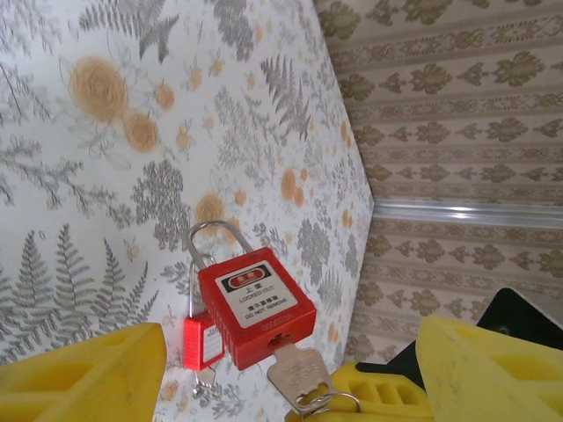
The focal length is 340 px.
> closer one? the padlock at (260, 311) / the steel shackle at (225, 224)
The padlock is in front.
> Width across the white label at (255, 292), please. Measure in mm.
Around 26 millimetres, I'd say.
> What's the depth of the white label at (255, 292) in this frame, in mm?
Roughly 151 millimetres from the viewpoint.
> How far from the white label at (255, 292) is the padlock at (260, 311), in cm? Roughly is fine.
Approximately 1 centimetre.
